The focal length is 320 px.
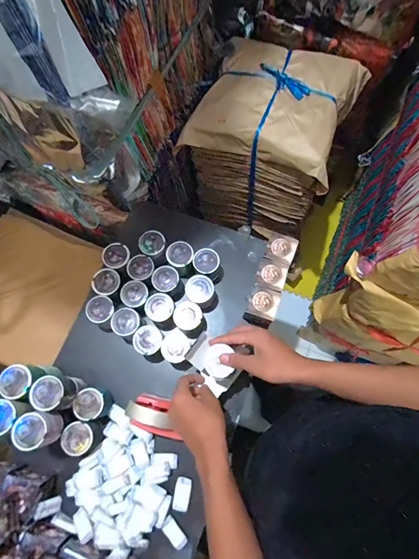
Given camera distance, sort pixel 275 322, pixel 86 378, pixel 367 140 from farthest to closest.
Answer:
pixel 275 322 > pixel 367 140 > pixel 86 378

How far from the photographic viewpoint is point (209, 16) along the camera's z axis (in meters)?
0.85

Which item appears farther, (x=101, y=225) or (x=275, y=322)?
(x=275, y=322)

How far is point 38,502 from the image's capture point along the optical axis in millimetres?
558

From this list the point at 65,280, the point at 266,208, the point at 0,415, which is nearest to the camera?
the point at 0,415

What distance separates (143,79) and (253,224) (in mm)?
595

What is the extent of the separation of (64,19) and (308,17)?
75.8 centimetres

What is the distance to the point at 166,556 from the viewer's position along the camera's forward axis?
589mm

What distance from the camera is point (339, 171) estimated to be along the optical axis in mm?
1351

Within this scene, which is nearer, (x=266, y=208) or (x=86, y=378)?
(x=86, y=378)

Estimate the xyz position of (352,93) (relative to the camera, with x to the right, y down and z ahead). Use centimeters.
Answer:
(39.0, -50.8, 88.5)

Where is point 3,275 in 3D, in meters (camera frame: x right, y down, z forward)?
(-0.540, -0.011, 0.849)

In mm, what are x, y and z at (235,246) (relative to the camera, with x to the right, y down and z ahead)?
(61, -76, 751)

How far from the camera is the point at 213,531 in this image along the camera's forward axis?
1.266 ft

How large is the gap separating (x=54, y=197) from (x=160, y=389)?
1.891 feet

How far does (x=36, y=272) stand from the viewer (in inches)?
34.03

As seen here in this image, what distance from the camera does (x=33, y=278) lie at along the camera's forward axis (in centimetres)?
86.0

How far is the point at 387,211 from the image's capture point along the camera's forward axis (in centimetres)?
79.7

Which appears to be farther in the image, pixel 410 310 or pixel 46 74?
pixel 410 310

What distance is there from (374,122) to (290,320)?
0.82 m

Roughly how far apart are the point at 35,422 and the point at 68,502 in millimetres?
193

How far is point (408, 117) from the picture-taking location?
2.978 ft

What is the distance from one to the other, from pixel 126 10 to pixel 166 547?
3.091 feet
